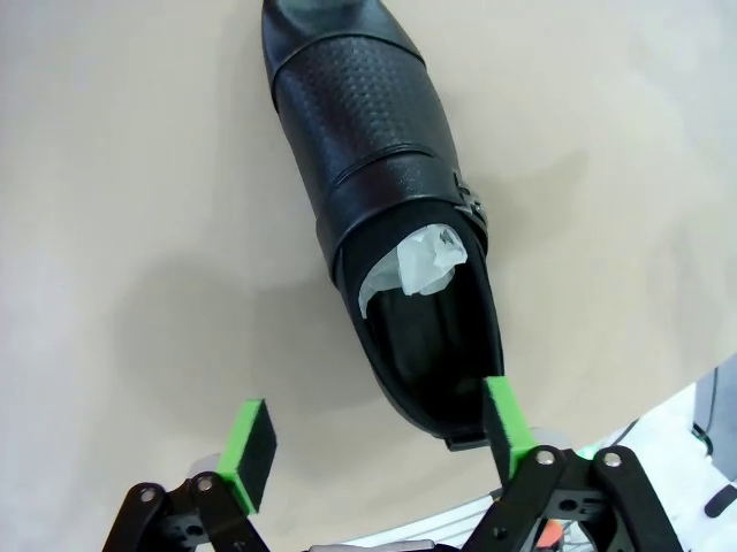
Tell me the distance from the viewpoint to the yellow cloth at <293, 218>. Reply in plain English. I can't find the yellow cloth in this picture.
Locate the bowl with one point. The camera can't see the bowl from here.
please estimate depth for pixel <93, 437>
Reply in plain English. The depth is 10.8 in.
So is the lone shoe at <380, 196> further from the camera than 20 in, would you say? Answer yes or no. no
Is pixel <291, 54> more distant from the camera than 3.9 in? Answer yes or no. yes
